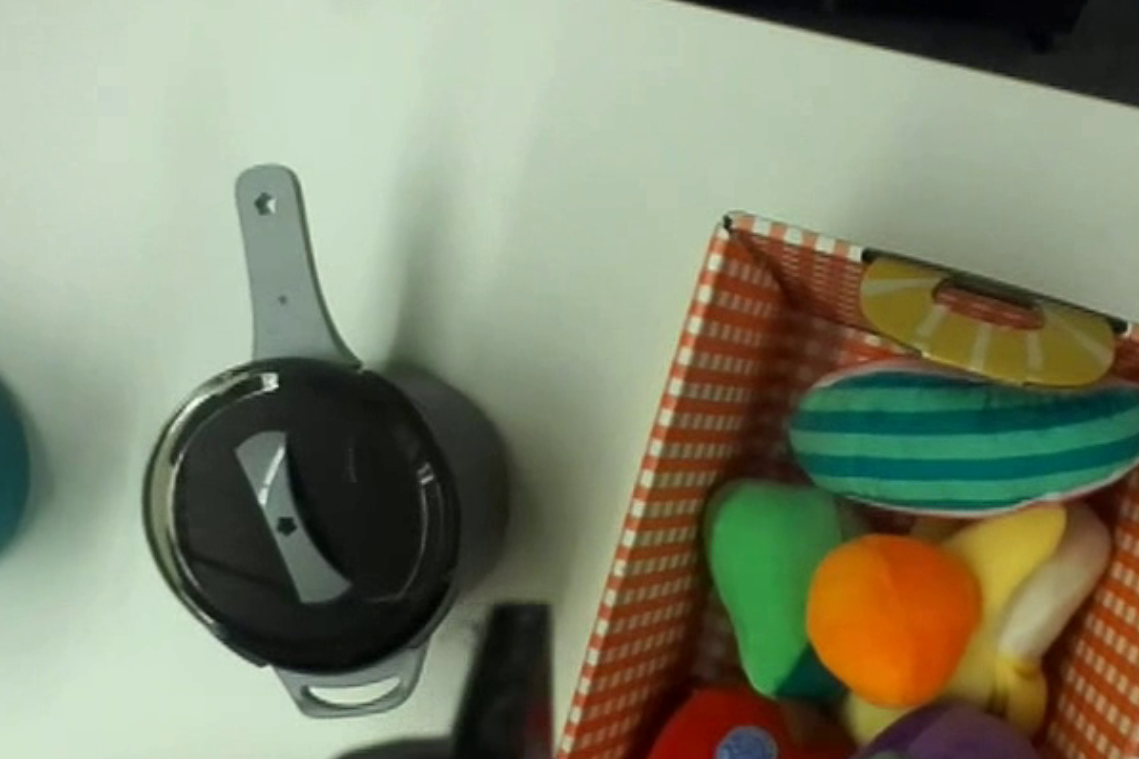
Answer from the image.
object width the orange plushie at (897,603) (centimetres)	5.3
